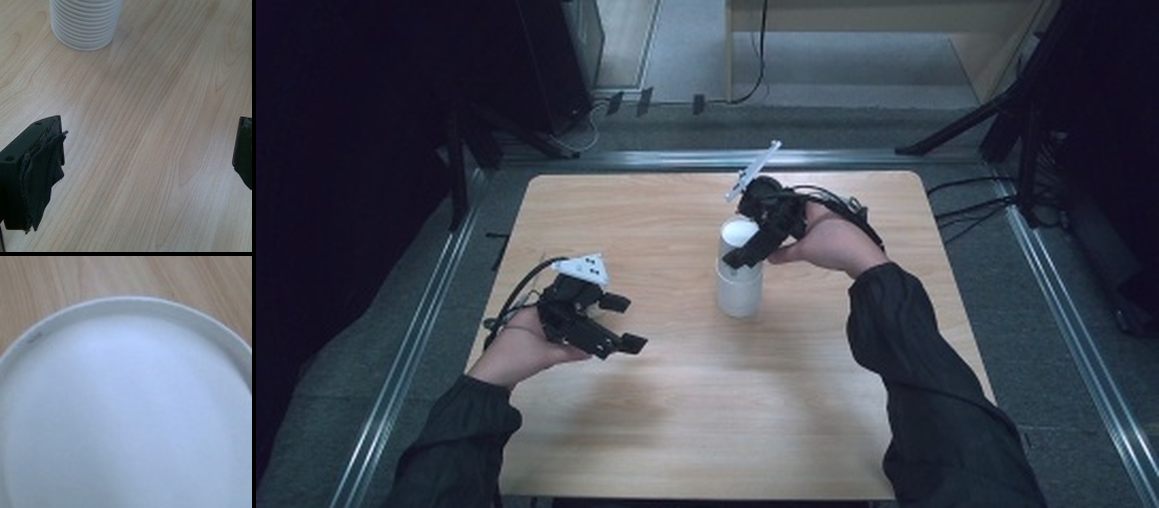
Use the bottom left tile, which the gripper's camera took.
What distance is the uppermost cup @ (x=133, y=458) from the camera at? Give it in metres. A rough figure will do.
Its depth is about 0.08 metres.
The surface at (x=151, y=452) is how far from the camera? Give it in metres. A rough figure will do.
The surface at (x=151, y=452) sits about 0.08 metres away.
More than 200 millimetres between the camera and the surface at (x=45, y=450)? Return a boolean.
False
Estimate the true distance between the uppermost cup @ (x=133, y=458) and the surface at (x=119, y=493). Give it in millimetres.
Approximately 7 millimetres.
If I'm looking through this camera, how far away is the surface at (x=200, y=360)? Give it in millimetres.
I'd estimate 84 millimetres.
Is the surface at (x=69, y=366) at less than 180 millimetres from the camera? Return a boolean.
True
